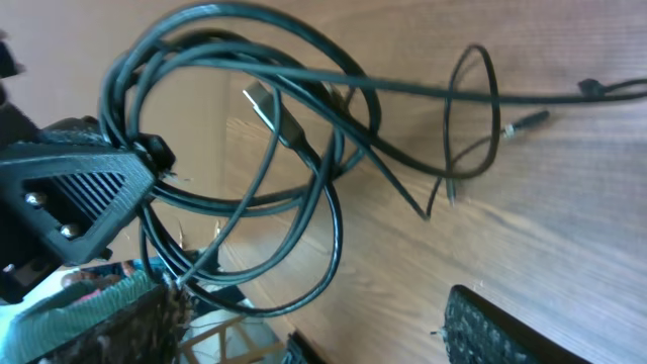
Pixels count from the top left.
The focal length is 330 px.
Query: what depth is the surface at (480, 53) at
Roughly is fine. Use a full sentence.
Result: Seen from the camera, the surface at (480, 53) lies at a depth of 0.34 metres.
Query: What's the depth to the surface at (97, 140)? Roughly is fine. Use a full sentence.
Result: The range from the camera to the surface at (97, 140) is 0.16 metres.
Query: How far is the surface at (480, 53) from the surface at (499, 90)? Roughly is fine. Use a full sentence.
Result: The direct distance between the surface at (480, 53) and the surface at (499, 90) works out to 0.05 metres.
